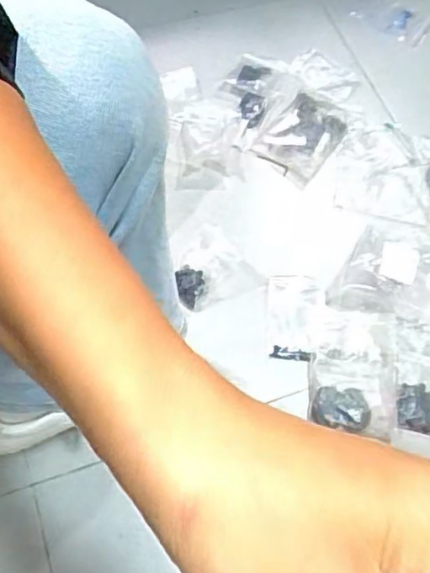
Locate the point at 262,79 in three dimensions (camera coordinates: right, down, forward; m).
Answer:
(0.067, -0.296, 0.810)

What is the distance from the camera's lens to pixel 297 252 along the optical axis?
0.710 m

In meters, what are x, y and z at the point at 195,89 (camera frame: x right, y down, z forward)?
(-0.028, -0.279, 0.800)

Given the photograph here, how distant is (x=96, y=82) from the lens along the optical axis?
0.228 metres

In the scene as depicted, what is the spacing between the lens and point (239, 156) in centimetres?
76.6

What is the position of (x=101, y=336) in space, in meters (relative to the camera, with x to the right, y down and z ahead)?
(-0.029, 0.013, 0.143)

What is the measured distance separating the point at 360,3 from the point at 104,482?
818mm

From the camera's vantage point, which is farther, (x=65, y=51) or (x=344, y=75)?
(x=344, y=75)

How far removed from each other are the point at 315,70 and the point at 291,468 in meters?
0.806

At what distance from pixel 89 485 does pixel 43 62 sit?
46.8 cm

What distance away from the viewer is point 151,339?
0.485 ft

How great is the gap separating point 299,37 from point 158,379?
839 mm

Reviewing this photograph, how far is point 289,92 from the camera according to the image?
0.811 meters

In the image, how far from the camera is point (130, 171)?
25.8 centimetres

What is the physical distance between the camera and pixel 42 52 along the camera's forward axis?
22.3 centimetres

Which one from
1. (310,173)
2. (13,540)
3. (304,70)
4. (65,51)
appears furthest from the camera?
(304,70)

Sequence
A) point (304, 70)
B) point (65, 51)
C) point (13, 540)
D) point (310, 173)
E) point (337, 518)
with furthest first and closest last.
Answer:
point (304, 70)
point (310, 173)
point (13, 540)
point (65, 51)
point (337, 518)

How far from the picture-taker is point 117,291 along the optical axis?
152mm

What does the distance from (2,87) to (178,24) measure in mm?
775

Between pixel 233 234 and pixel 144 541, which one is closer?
pixel 144 541

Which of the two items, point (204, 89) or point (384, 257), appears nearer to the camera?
point (384, 257)

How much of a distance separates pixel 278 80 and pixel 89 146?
644 mm

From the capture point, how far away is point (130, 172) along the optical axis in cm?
25.9
